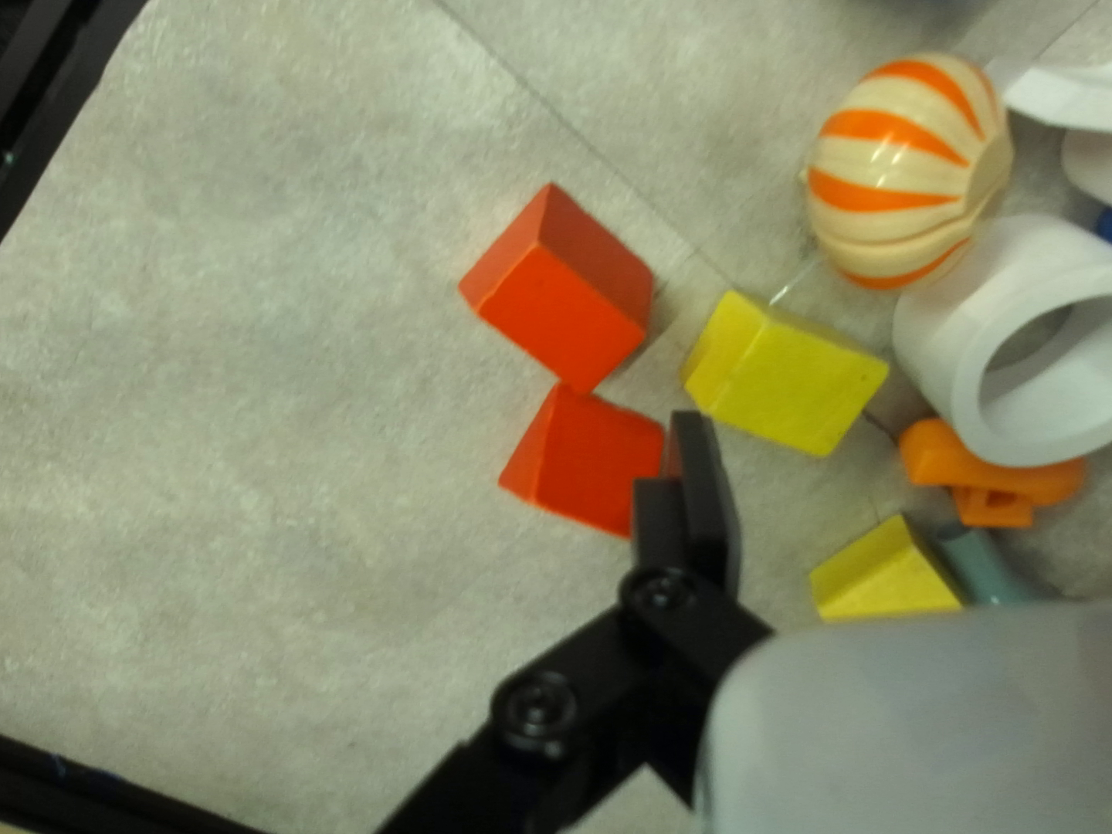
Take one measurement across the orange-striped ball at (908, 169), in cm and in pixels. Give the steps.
Actual size ≈ 4.2 cm
Opposite edges: (835, 110), (978, 225)
Apparent size = √((978 − 835)² + (225 − 110)²) = 184 px
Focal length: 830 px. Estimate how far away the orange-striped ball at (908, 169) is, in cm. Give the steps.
Distance = focal length × actual size / apparent size = 830 × 4.2 / 184 = 18.9 cm
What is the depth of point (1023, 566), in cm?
31.9
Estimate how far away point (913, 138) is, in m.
0.182
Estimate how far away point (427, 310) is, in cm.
23.9
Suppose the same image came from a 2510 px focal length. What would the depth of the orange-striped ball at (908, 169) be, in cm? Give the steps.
Distance = focal length × actual size / apparent size = 2510 × 4.2 / 184 = 57.3 cm
